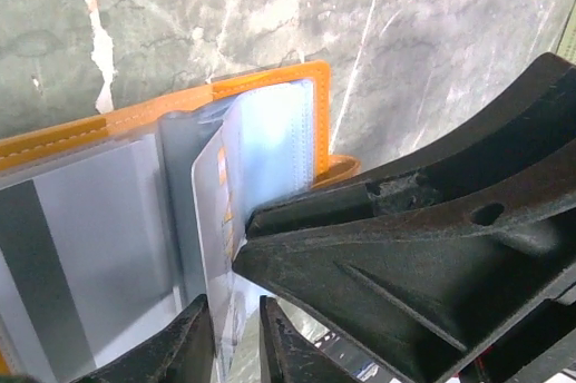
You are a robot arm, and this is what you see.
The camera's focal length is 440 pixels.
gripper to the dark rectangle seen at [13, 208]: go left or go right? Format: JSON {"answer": "left"}
